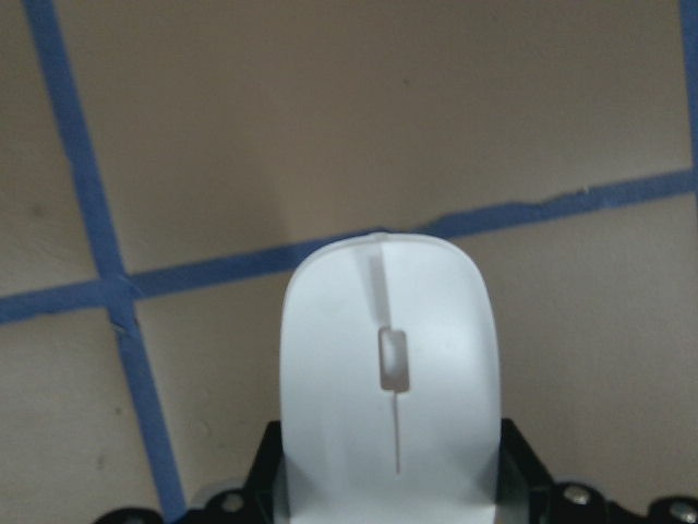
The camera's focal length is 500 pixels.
| the surface at column 677, row 273 or the surface at column 364, row 359 in front | The surface at column 364, row 359 |
| mouse (x, y) | column 390, row 381 |
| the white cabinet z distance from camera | Not found |
| sensor-to-surface at column 549, row 322 distance | 21 centimetres |
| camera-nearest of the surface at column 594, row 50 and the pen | Can't see any pen |
